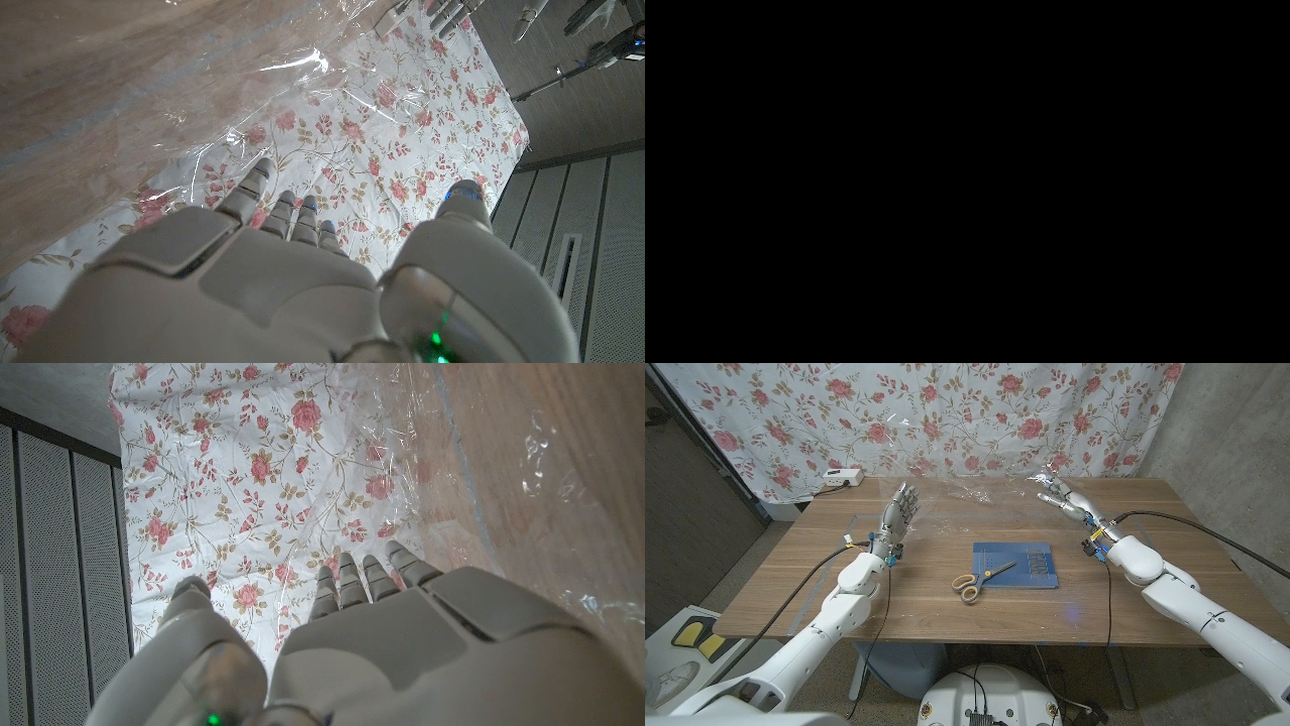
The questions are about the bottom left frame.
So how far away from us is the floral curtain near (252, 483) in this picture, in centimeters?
Around 63.0cm.
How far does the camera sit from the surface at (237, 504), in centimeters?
Around 63.7cm.
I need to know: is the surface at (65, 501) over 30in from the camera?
Yep.
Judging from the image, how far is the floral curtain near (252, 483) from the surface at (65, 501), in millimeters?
Around 1225mm.
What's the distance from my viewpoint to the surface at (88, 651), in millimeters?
Around 1082mm.
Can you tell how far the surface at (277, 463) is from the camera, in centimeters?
Around 62.1cm.
